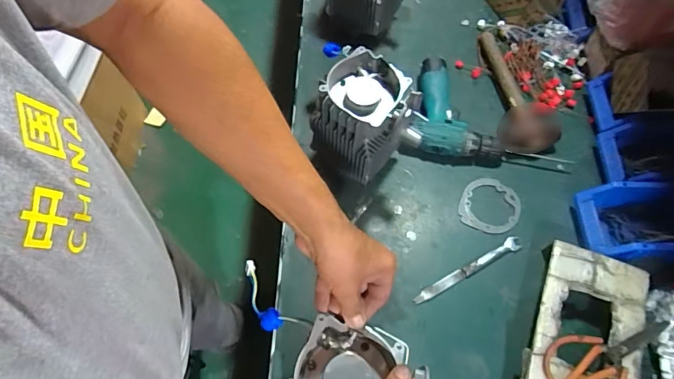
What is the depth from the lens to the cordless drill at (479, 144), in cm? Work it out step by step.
Opposite edges: (432, 58), (567, 163)
Real size across the view: about 32.2 cm
Size in the image = sqrt((567 - 432)^2 + (163 - 58)^2) = 171 px
Focal length: about 440 px
Depth = focal length * real size / size in the image = 440 * 32.2 / 171 = 82.9 cm
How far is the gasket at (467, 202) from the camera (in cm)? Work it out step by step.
Opposite edges: (457, 207), (521, 207)
Real size across the view: about 11.1 cm
Size in the image = 521 - 457 = 64 px
Depth = focal length * real size / size in the image = 440 * 11.1 / 64 = 76.3 cm
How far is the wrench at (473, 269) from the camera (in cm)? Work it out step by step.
Opposite edges: (412, 300), (518, 240)
Real size across the view: about 19.8 cm
Size in the image = sqrt((518 - 412)^2 + (300 - 240)^2) = 122 px
Depth = focal length * real size / size in the image = 440 * 19.8 / 122 = 71.4 cm
